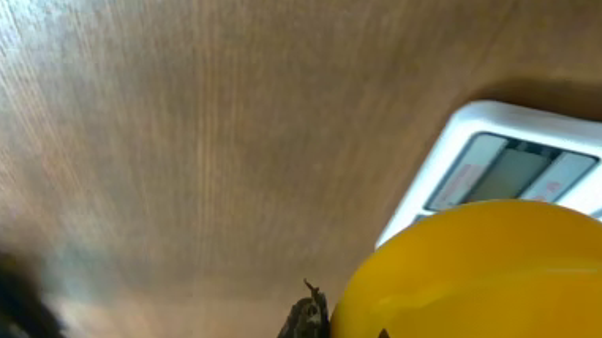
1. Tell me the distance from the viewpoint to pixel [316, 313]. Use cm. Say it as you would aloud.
nine centimetres
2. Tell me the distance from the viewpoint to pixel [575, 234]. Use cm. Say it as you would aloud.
eight centimetres
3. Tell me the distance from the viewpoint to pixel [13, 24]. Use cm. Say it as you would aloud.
nineteen centimetres
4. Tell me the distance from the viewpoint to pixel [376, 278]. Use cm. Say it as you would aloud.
nine centimetres
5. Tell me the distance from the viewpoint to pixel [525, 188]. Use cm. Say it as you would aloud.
twenty-three centimetres
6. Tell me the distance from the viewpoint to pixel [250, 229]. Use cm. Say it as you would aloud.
thirty-two centimetres
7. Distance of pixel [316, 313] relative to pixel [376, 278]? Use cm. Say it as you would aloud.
one centimetre
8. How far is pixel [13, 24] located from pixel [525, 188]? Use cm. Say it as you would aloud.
twenty-two centimetres
